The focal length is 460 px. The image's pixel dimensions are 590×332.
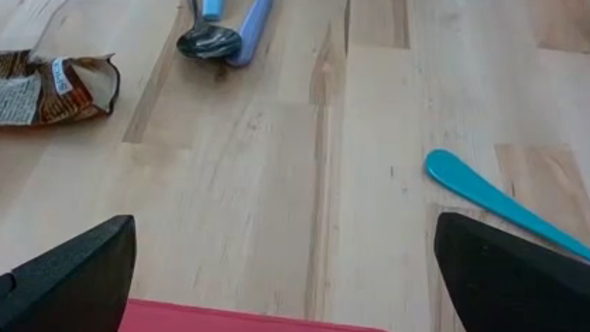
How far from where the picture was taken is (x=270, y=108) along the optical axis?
289 millimetres

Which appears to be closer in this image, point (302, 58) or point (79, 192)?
point (79, 192)

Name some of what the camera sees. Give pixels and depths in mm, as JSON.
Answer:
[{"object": "brown snack wrapper", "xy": [31, 88], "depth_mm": 276}]

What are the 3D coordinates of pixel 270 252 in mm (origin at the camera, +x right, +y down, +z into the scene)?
(-13, 43, 230)

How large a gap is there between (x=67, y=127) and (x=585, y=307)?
0.906 ft

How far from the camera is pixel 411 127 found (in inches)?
11.19

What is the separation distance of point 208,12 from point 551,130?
9.48 inches

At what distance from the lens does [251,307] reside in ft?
0.696

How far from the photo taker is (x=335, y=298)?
21.8cm

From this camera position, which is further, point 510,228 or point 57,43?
point 57,43

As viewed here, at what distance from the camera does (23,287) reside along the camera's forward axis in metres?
0.066

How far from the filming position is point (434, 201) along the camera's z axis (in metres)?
0.253

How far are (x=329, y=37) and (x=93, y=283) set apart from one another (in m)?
0.285

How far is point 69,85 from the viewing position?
9.98 inches

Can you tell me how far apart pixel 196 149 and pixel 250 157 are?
3.3 cm

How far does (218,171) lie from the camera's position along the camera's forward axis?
258 millimetres

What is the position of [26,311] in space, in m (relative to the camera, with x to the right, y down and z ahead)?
(-0.038, 0.020, 0.061)

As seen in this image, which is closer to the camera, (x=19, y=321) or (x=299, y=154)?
(x=19, y=321)
